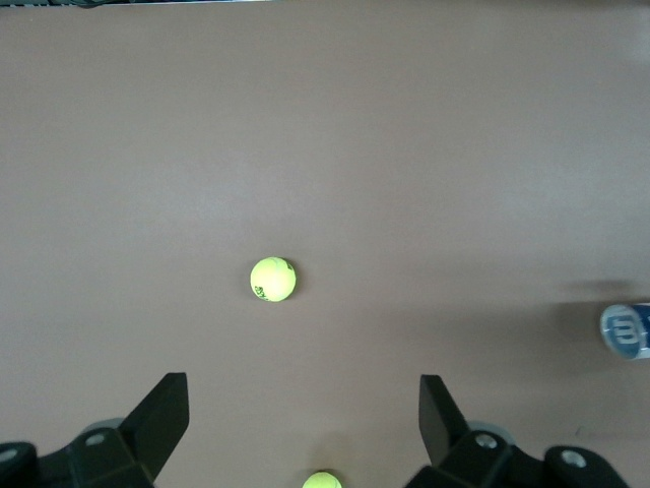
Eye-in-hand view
In this image, the depth of the tennis ball at (273, 280) is roughly 582 mm.
The estimated depth of point (188, 99) from the camera is 630 mm.
In camera coordinates, point (537, 415) has a depth of 634 mm.
Point (18, 348) is at a depth of 671 mm.
The z-distance from the camera to point (365, 432) is 650 mm.
Seen from the camera, point (497, 121) lies at a depth of 608 mm.
